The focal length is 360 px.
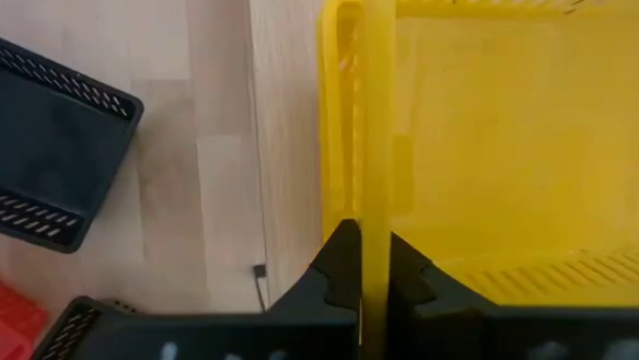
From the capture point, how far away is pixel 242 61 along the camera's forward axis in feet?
1.03

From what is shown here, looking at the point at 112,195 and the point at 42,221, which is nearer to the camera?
the point at 42,221

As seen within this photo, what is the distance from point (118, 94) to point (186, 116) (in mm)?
60

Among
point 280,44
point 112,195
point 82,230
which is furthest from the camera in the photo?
point 280,44

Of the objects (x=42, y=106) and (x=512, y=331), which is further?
(x=42, y=106)

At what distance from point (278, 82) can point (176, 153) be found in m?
0.11

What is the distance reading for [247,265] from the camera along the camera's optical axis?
0.32 meters

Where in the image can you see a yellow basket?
(499, 149)

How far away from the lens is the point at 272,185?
0.32 metres

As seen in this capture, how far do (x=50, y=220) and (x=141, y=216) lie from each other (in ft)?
0.20

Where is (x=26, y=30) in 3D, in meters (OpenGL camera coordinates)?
(-0.226, 0.116, -0.274)

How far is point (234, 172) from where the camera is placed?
313mm

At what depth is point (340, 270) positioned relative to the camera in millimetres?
72

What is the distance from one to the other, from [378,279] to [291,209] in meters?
0.26

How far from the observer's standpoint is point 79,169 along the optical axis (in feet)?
0.93

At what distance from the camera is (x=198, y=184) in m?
0.30

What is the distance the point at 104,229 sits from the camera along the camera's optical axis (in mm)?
286

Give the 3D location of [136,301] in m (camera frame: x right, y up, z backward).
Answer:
(-0.151, -0.100, -0.291)
